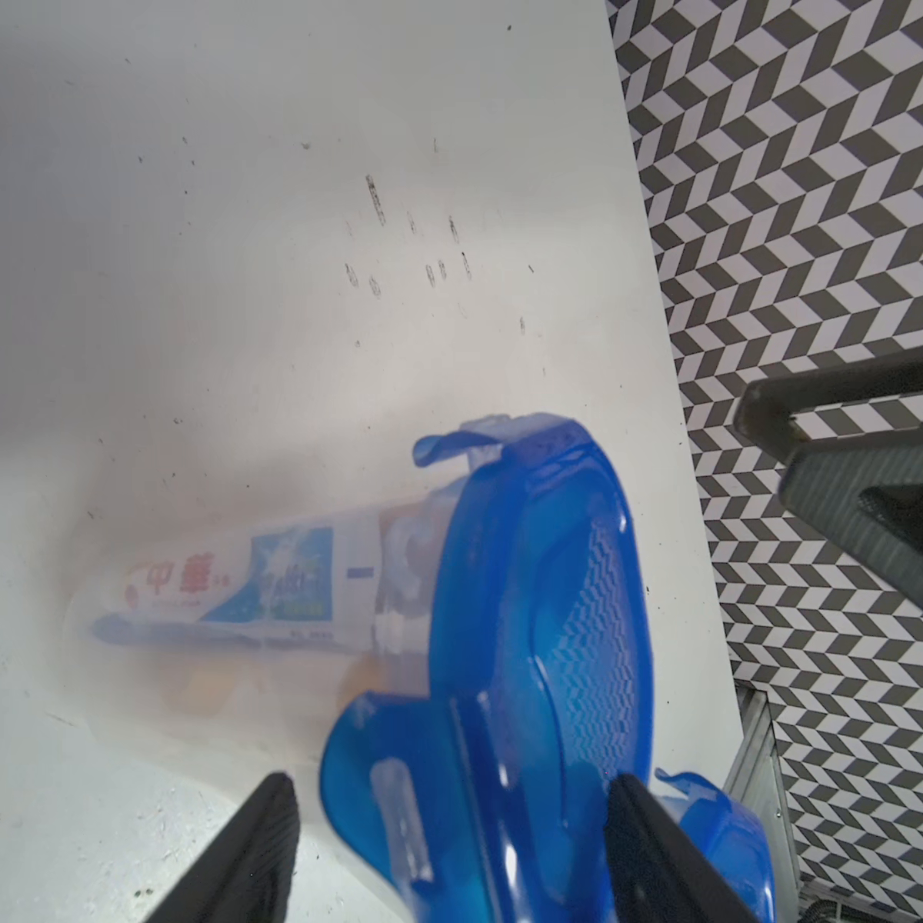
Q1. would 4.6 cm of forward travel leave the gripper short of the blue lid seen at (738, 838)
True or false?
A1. false

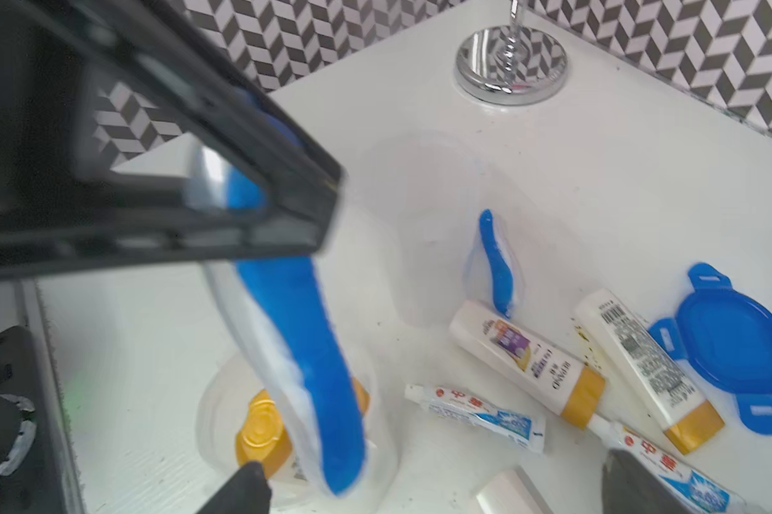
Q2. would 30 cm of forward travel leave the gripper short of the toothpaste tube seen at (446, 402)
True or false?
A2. false

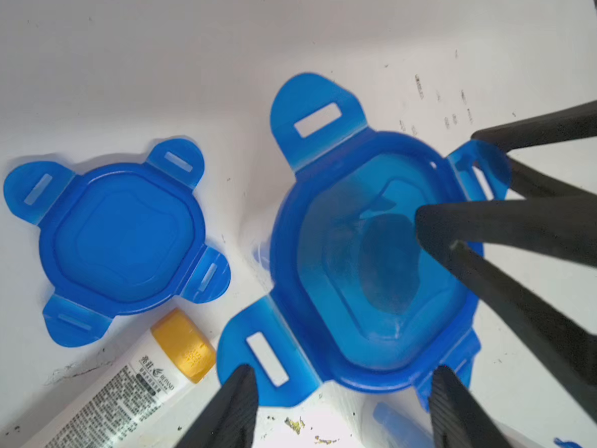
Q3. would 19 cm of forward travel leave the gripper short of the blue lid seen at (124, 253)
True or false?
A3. false

